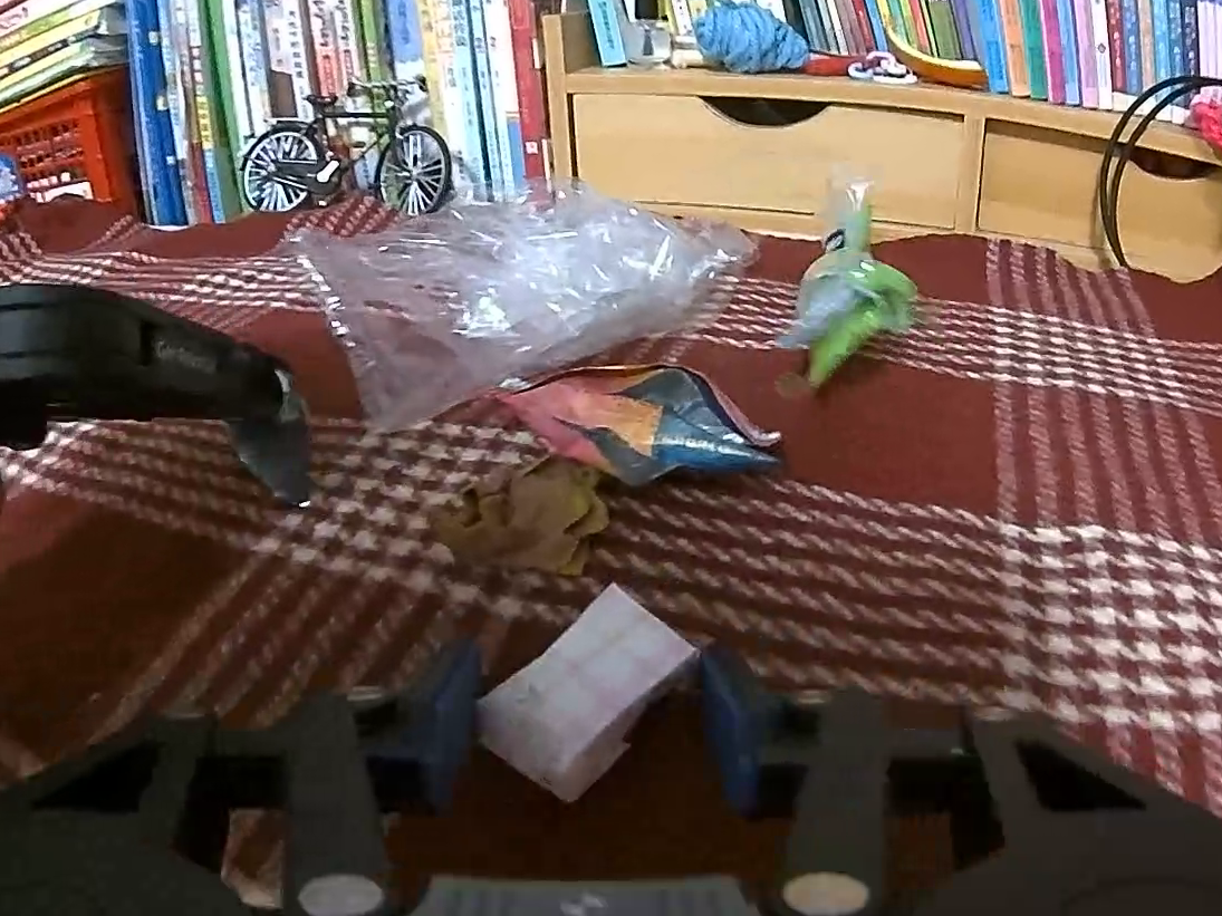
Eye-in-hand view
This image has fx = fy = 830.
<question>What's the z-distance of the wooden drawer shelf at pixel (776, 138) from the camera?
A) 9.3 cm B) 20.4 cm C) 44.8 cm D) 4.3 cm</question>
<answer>C)</answer>
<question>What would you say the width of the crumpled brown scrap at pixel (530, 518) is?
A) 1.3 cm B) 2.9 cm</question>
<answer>B)</answer>
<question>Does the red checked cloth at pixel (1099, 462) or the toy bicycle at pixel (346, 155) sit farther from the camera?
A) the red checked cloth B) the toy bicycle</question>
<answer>B)</answer>
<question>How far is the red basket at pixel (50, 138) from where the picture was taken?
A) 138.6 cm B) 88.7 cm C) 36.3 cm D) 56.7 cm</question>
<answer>D)</answer>
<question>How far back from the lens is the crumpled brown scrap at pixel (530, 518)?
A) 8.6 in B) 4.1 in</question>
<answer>A)</answer>
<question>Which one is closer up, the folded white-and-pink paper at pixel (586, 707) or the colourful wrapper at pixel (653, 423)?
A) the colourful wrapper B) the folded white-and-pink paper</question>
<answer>B)</answer>
